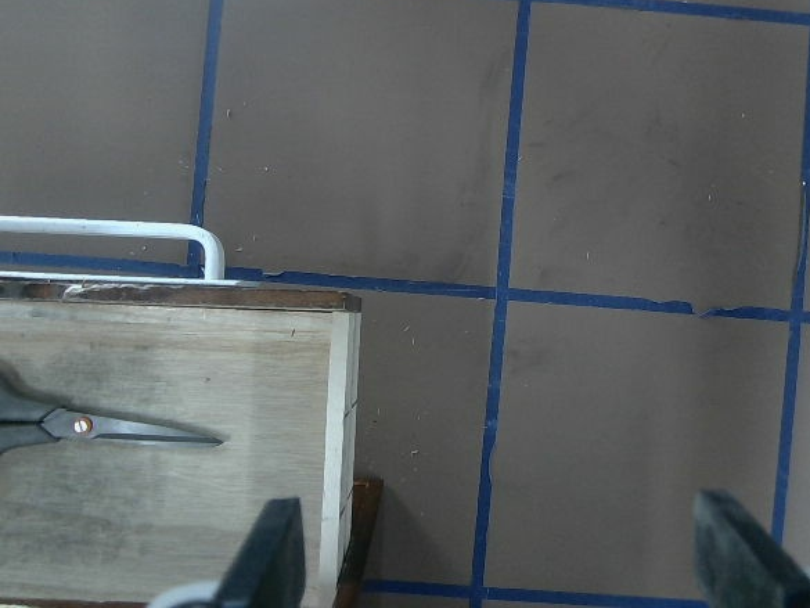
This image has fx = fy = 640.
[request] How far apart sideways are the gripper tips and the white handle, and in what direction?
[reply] left by 25.8 centimeters
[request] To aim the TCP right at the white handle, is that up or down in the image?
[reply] up
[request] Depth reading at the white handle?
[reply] approximately 35.9 centimeters
